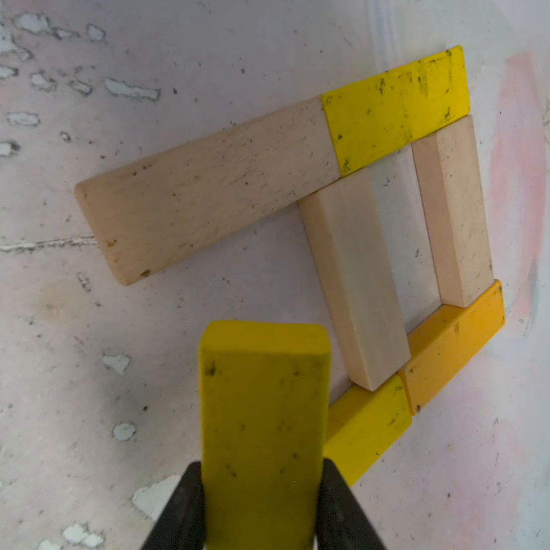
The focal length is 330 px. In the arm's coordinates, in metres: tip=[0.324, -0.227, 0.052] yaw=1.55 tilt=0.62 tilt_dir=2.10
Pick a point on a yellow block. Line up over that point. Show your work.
Yellow block: at (262, 363)
Going straight down, the gripper lands at: (260, 464)
Error right in the image ≈ -0.008 m
Error up in the image ≈ 0.035 m
Image right, in the arm's axes = (cos(yaw), sin(yaw)) = (cos(1.55), sin(1.55)) = (0.021, 1.000)
Image up, in the arm's axes = (-sin(yaw), cos(yaw)) = (-1.000, 0.021)
Move = error right * image right + error up * image up = -0.008 * (0.021, 1.000) + 0.035 * (-1.000, 0.021) = (-0.035, -0.007) m
Goal = tip + move = (0.324, -0.227) + (-0.035, -0.007) = (0.289, -0.234) m
Distance to move = sqrt((-0.035)^2 + (-0.007)^2) = 0.036 m
Lined up already (within 0.02 m)? 0.036 >= 0.02, so no
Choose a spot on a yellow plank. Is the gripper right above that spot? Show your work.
Yellow plank: at (368, 418)
Going straight down, the gripper lands at: (260, 464)
Error right in the image ≈ 0.072 m
Error up in the image ≈ -0.021 m (measured parallel to the ground, though from here the point appears above the landing spot)
Image right, in the arm's axes = (cos(yaw), sin(yaw)) = (cos(1.55), sin(1.55)) = (0.021, 1.000)
Image up, in the arm's axes = (-sin(yaw), cos(yaw)) = (-1.000, 0.021)
Move = error right * image right + error up * image up = 0.072 * (0.021, 1.000) + (-0.021) * (-1.000, 0.021) = (0.023, 0.072) m
Goal = tip + move = (0.324, -0.227) + (0.023, 0.072) = (0.347, -0.155) m
Distance to move = sqrt(0.023^2 + 0.072^2) = 0.076 m
Lined up (within 0.02 m)? 0.076 >= 0.02, so no
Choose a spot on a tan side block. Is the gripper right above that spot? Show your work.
Tan side block: at (169, 204)
Going straight down, the gripper lands at: (260, 464)
Error right in the image ≈ -0.014 m
Error up in the image ≈ 0.068 m
Image right, in the arm's axes = (cos(yaw), sin(yaw)) = (cos(1.55), sin(1.55)) = (0.021, 1.000)
Image up, in the arm's axes = (-sin(yaw), cos(yaw)) = (-1.000, 0.021)
Move = error right * image right + error up * image up = -0.014 * (0.021, 1.000) + 0.068 * (-1.000, 0.021) = (-0.068, -0.013) m
Goal = tip + move = (0.324, -0.227) + (-0.068, -0.013) = (0.256, -0.240) m
Distance to move = sqrt((-0.068)^2 + (-0.013)^2) = 0.069 m
Lined up (within 0.02 m)? 0.069 >= 0.02, so no
